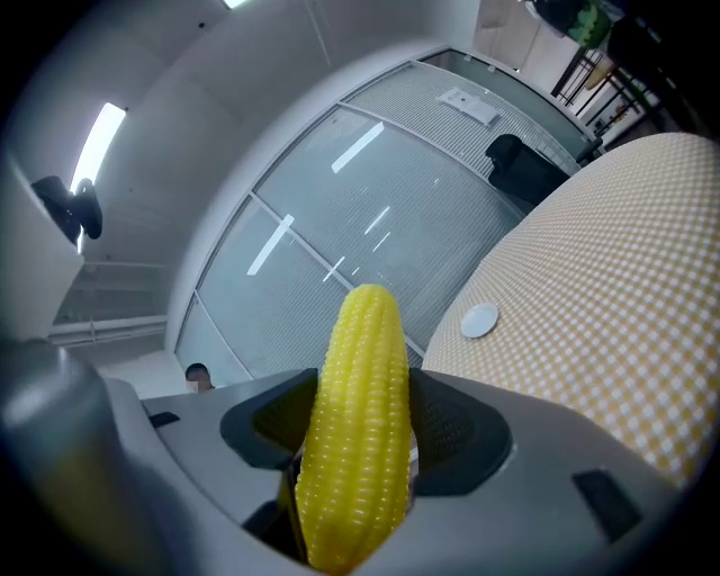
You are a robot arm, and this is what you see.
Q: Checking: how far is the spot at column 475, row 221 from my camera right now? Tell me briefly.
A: The spot at column 475, row 221 sits about 0.86 m away.
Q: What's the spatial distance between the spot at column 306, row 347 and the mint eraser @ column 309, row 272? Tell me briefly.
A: I don't see a mint eraser.
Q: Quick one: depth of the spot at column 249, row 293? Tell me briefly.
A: About 1.12 m from the camera.
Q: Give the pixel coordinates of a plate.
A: column 480, row 321
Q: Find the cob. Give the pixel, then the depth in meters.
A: column 357, row 428, 0.06 m
